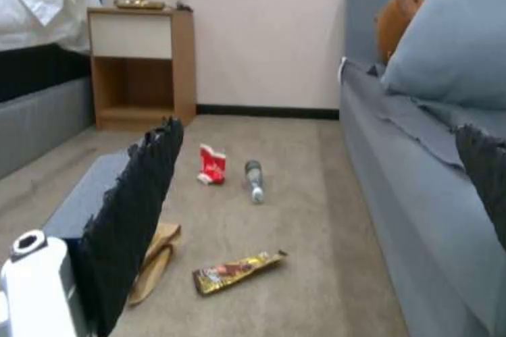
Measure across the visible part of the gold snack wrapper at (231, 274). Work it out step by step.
Actual size ≈ 20.6 cm
Edge pixels: (195, 284), (280, 261)
Size in the image = √((280 - 195)² + (284 - 261)²) = 88 px
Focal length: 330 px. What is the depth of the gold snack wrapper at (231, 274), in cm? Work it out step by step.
Depth = focal length × actual size / size in the image = 330 × 20.6 / 88 = 77.3 cm
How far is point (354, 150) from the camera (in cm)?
120.3
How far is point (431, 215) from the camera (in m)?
0.47
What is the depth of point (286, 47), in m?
1.84
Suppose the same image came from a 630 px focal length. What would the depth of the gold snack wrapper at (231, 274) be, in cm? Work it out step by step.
Depth = focal length × actual size / size in the image = 630 × 20.6 / 88 = 147.5 cm
